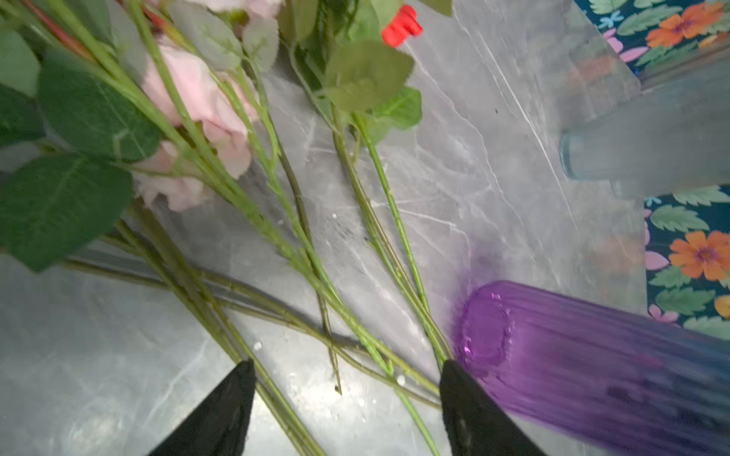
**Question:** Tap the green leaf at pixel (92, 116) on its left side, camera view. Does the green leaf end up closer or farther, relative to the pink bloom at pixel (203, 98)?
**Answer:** closer

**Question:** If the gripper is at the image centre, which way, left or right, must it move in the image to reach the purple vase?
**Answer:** right

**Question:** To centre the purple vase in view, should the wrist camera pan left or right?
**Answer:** right

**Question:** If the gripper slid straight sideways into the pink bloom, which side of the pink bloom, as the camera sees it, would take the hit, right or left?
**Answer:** right

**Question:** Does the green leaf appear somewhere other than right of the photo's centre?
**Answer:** yes

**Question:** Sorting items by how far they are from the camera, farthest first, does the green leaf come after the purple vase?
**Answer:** yes

